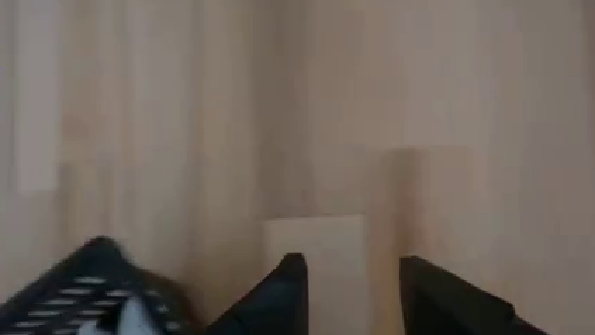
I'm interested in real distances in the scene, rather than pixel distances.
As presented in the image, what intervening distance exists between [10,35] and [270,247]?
16.1 cm

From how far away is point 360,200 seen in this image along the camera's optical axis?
18.4cm

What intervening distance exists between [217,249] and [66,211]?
7.3 centimetres

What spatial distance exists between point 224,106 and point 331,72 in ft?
0.158

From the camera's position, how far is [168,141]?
8.02 inches

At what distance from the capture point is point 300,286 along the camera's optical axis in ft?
0.280

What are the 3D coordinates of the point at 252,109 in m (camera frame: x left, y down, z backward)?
(0.019, -0.025, -0.199)

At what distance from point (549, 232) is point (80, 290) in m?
0.175

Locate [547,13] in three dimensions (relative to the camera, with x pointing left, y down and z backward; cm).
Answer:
(-10.1, -6.2, -18.1)

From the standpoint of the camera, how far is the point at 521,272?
0.551 ft

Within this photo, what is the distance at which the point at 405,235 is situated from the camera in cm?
17.8

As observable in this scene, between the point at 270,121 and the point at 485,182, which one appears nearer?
the point at 485,182

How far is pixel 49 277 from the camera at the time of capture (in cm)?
15.0

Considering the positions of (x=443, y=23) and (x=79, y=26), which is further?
(x=79, y=26)

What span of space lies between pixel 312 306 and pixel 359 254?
2.8 cm

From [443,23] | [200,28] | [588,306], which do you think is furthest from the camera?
[200,28]

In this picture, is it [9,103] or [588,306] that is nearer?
[588,306]

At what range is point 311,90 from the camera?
0.195 meters

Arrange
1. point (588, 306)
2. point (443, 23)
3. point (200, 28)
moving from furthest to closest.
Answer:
point (200, 28) → point (443, 23) → point (588, 306)

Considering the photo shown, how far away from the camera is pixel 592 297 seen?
162mm

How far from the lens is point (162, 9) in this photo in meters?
0.214

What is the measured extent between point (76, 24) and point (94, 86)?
32 mm

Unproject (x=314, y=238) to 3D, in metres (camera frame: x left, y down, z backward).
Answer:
(-0.007, 0.029, -0.185)
